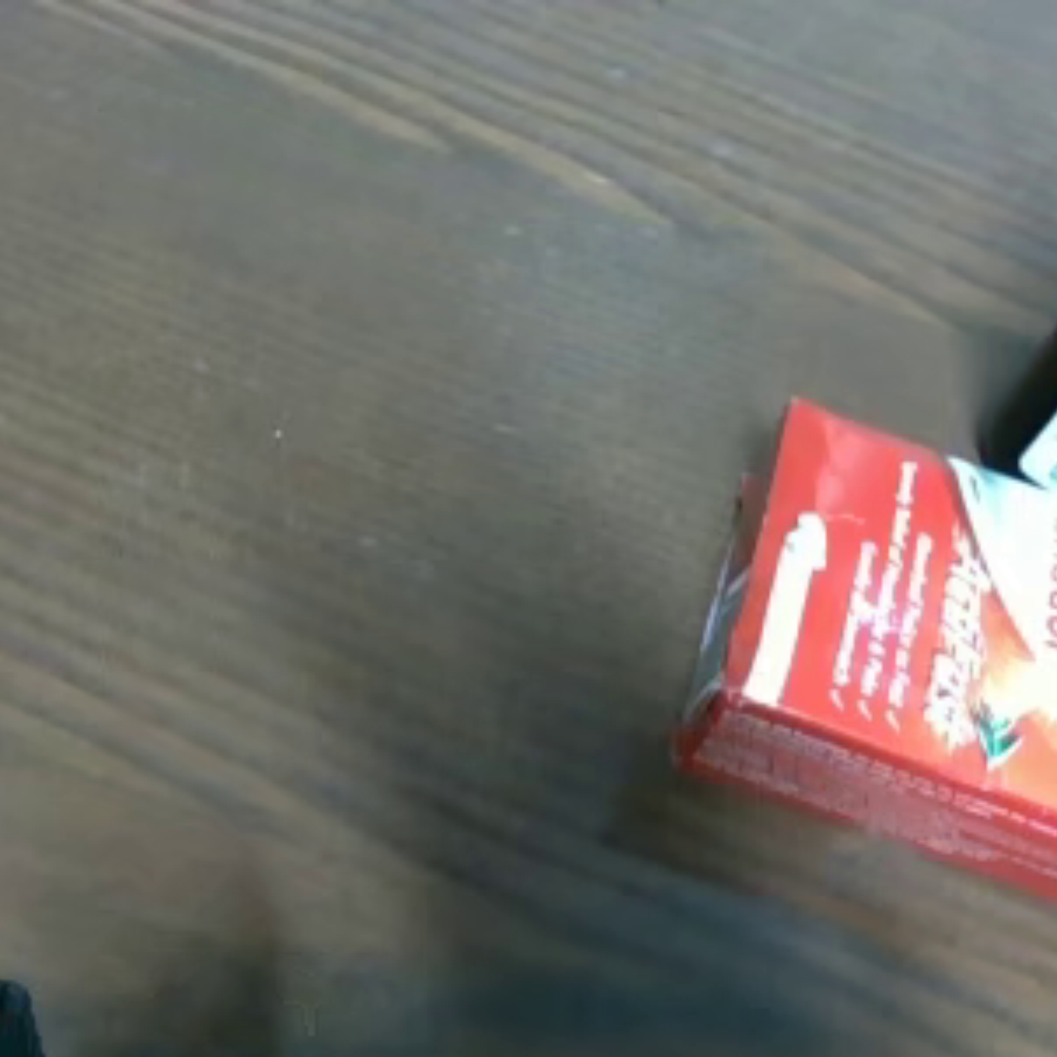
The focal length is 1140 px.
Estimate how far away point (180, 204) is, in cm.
26.2
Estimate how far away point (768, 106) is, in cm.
32.4
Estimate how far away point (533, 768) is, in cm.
20.8
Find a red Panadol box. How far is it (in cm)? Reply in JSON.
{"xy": [939, 687], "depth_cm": 19.4}
